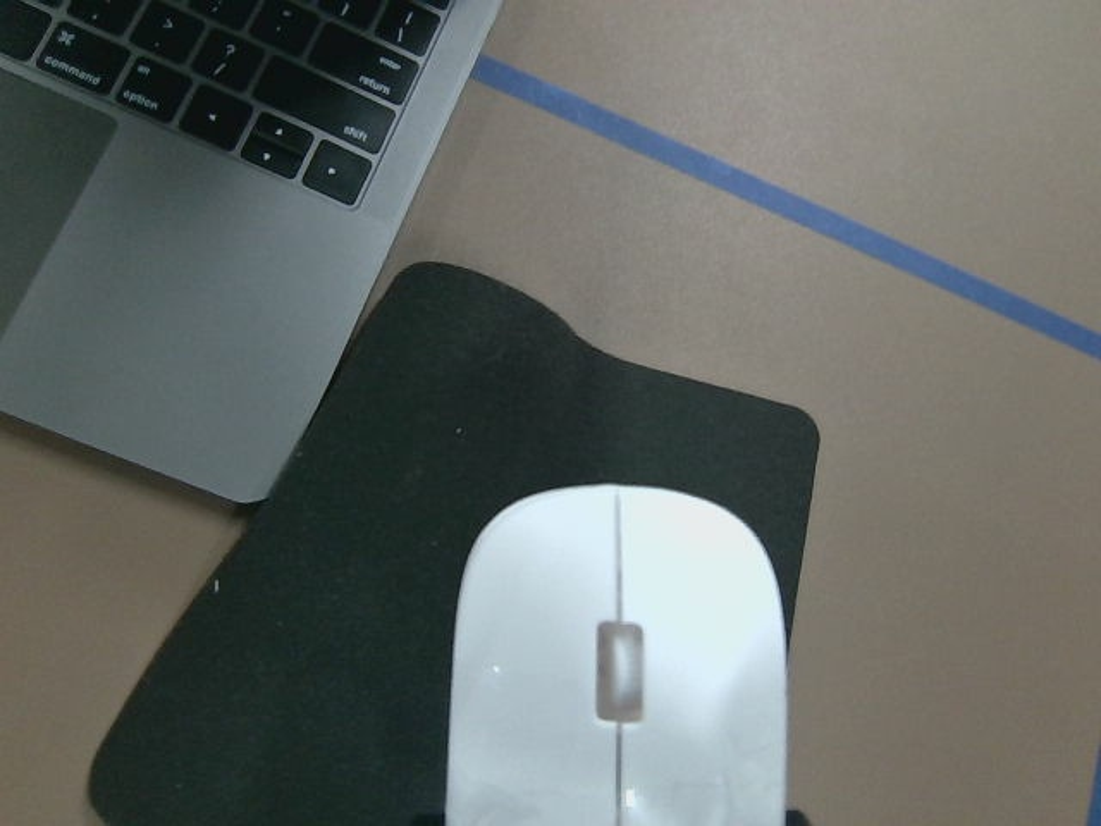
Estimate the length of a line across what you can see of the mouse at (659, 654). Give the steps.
True size ~ 5.1 cm
Endpoints: (453, 654), (785, 654)
Size in the image = 785 - 453 = 332 px
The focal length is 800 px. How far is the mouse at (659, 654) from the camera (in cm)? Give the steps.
Distance = focal length * true size / size in the image = 800 * 5.1 / 332 = 12.3 cm
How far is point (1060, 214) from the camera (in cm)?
31.1
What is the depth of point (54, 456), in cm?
22.5
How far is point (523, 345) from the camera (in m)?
0.218
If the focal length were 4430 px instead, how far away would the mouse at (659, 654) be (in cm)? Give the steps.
Distance = focal length * true size / size in the image = 4430 * 5.1 / 332 = 68.1 cm
